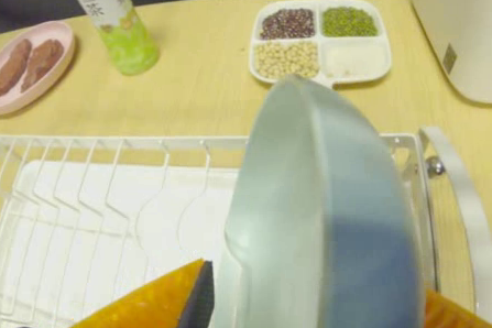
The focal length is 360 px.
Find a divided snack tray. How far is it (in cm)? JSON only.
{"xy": [338, 69], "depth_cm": 40.0}
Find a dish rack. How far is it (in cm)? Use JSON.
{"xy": [94, 212], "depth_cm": 30.2}
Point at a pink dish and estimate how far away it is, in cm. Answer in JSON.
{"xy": [50, 31], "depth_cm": 52.6}
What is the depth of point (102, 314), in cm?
8.8
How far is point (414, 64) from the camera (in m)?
0.406
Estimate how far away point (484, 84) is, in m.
0.313
